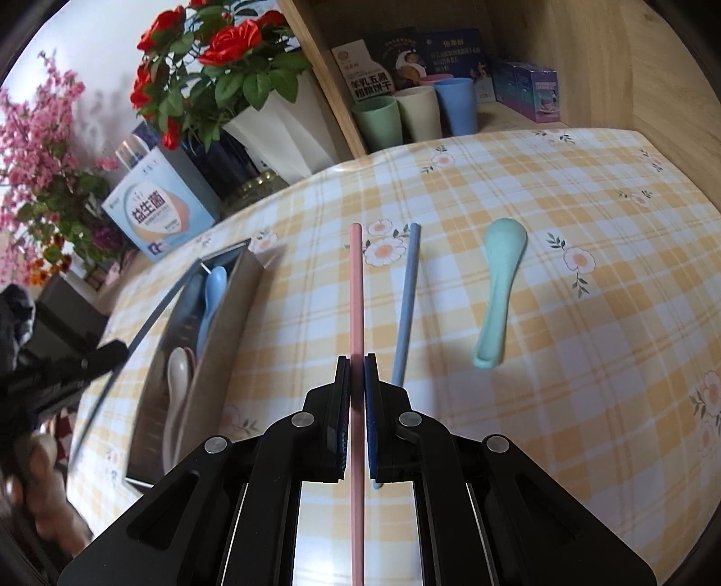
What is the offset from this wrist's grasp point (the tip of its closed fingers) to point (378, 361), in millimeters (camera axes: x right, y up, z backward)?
(14, -6, -60)

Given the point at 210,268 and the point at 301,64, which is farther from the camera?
the point at 210,268

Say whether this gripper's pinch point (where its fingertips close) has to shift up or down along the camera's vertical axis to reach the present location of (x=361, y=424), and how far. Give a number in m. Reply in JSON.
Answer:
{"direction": "down", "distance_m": 0.018}

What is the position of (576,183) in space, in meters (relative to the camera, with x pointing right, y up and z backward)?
(0.246, 0.130, -0.218)

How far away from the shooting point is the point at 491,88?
0.46 metres

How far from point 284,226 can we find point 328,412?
31.7 cm

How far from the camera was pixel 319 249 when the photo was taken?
29.2 centimetres

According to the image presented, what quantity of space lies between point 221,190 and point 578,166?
0.71m

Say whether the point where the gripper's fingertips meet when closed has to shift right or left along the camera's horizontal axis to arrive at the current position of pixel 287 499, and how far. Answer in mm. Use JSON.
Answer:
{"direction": "left", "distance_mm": 16}

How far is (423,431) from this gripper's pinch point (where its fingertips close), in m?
0.06

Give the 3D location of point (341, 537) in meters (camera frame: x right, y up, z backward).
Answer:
(-0.008, -0.142, -0.121)

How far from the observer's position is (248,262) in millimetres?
282

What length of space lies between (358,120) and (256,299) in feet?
0.96

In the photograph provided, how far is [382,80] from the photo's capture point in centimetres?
41.9

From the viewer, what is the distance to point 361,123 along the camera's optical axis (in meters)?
0.35

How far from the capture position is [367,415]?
3.33 inches

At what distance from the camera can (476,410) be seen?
0.14m

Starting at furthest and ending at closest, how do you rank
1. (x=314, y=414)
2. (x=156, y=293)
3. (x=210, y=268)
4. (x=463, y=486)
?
1. (x=156, y=293)
2. (x=210, y=268)
3. (x=314, y=414)
4. (x=463, y=486)

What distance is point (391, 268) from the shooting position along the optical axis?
0.780 ft

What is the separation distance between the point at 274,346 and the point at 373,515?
0.518ft

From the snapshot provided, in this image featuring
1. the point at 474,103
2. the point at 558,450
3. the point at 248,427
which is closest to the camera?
the point at 558,450

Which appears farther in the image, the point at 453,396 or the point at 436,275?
the point at 436,275

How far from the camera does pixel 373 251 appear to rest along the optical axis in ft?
0.85

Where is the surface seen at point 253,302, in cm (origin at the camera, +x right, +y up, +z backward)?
(-10.8, -0.4, -28.1)

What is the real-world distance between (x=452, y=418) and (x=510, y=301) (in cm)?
9.0

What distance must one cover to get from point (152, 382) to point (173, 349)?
0.05m
